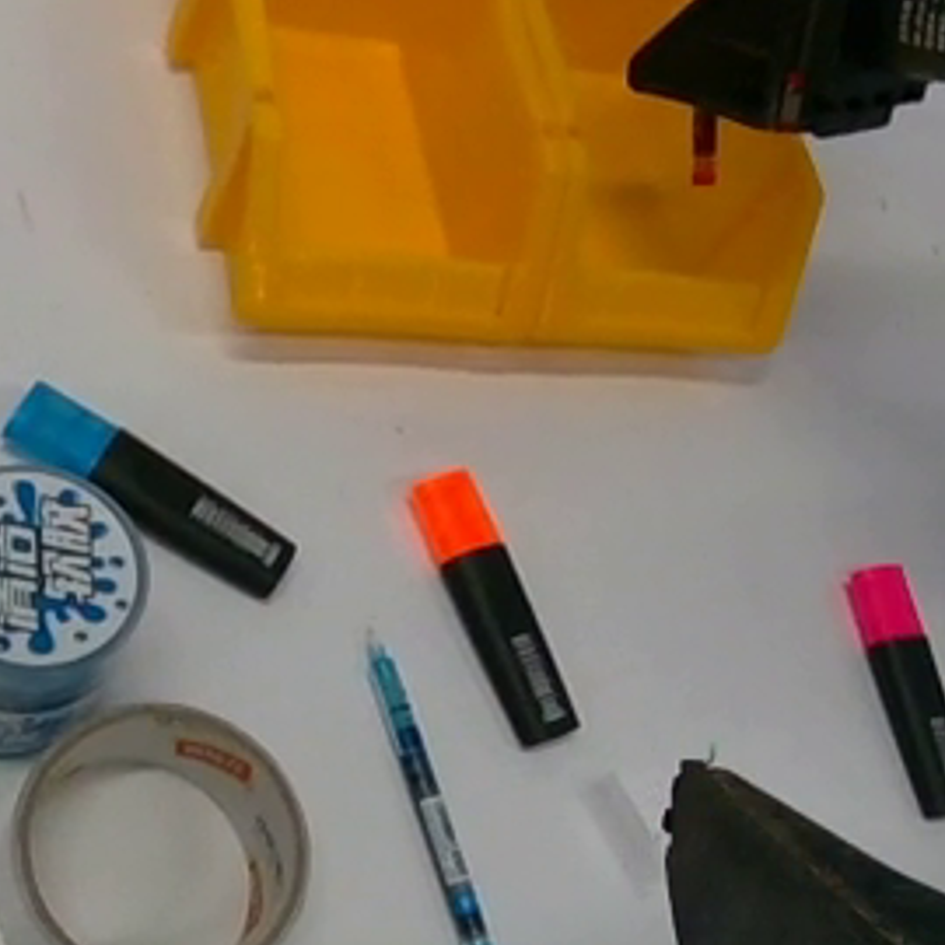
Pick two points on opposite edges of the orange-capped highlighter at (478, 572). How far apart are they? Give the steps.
Actual size ≈ 10.3 cm
Edges: (436, 478), (551, 737)
Apparent size = sqrt((551 - 436)^2 + (737 - 478)^2) = 283 px
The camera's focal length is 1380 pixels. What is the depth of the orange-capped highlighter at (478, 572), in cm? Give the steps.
Distance = focal length * actual size / apparent size = 1380 * 10.3 / 283 = 50.2 cm
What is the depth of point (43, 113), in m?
0.524
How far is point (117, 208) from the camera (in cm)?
51.9
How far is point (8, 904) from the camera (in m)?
0.379
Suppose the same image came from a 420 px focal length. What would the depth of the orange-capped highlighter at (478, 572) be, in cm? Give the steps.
Distance = focal length * actual size / apparent size = 420 * 10.3 / 283 = 15.3 cm
